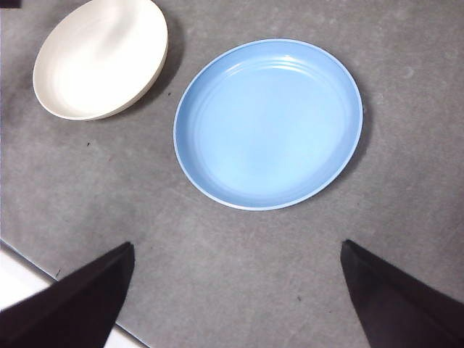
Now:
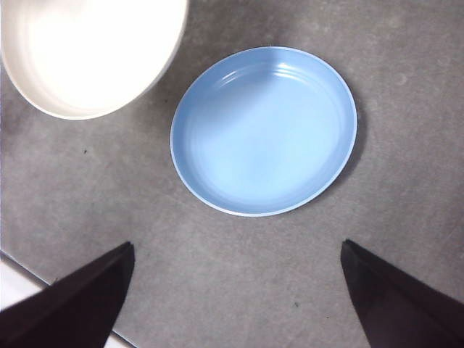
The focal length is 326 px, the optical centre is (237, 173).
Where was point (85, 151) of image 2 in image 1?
[88, 144]
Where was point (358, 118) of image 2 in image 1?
[364, 112]
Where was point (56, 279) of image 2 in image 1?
[59, 271]
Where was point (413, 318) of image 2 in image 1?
on the gripper
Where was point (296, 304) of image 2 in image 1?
[298, 298]
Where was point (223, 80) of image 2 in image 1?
[227, 72]
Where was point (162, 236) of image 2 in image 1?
[164, 229]
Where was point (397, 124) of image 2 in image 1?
[403, 118]
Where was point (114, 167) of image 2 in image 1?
[117, 159]
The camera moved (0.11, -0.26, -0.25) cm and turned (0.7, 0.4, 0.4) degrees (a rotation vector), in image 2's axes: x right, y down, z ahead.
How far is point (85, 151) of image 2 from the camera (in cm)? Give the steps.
In image 1: (88, 144)
Lens distortion: small
With the camera's turn undone = (88, 144) rotated by (-0.7, -0.4, -0.4) degrees = (85, 149)
Disparity in y = 149 - 151 = -2 px, too small to triangulate
Depth by eye ≈ 41.8 cm
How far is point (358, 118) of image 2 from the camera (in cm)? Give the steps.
In image 1: (364, 112)
Lens distortion: small
With the camera's turn undone = (364, 112) rotated by (-0.7, -0.4, -0.4) degrees = (361, 115)
Disparity in x = 361 - 358 = 3 px, too small to triangulate
Depth by eye ≈ 35.1 cm
